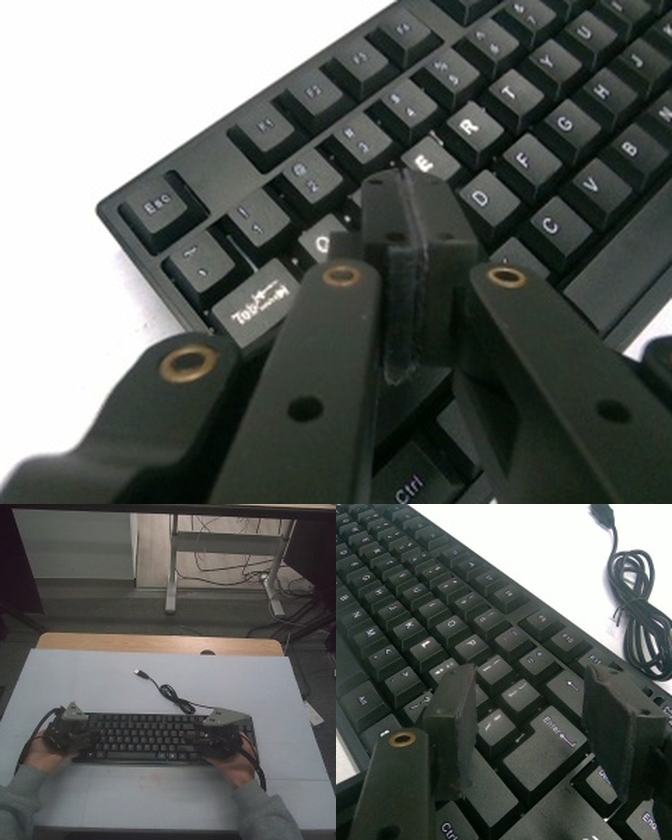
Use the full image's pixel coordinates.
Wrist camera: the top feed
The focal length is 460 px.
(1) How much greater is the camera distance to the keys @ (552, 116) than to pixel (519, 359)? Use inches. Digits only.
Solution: 2.9
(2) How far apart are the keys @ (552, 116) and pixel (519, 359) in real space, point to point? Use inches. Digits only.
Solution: 4.0
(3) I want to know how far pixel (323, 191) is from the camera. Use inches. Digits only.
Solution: 5.0
